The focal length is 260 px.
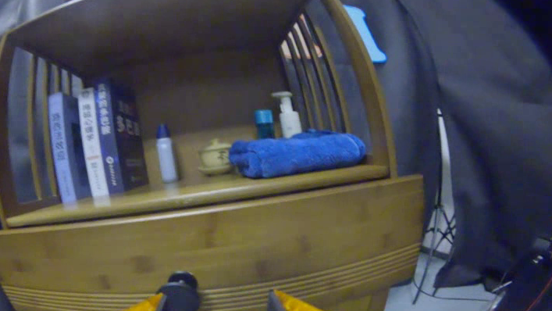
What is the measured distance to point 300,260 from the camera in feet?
0.835

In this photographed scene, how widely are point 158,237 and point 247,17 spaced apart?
0.507 metres

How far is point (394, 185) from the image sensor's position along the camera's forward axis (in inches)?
11.29

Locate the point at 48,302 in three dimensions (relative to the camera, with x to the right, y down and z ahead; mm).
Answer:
(-288, 209, 174)

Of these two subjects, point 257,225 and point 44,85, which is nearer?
point 257,225

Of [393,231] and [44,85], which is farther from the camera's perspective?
[44,85]

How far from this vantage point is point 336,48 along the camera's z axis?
740 mm

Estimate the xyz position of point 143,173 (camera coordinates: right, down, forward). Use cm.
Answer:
(-30.5, 4.1, 53.5)

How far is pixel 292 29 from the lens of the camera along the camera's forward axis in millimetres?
542

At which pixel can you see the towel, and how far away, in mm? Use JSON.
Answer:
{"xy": [297, 153], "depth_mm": 329}

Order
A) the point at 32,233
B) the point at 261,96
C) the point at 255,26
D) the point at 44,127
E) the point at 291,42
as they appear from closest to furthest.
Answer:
the point at 32,233
the point at 44,127
the point at 255,26
the point at 291,42
the point at 261,96

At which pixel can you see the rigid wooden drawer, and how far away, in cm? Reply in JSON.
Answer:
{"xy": [211, 248], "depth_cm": 23.3}

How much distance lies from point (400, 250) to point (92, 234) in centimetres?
37.6

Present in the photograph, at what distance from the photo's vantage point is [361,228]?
0.274m

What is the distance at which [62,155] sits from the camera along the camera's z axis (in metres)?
0.355

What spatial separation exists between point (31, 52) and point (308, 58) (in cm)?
59.1

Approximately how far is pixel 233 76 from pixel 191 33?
186mm

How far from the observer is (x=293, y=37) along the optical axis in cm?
57.6

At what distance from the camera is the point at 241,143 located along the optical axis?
429 mm
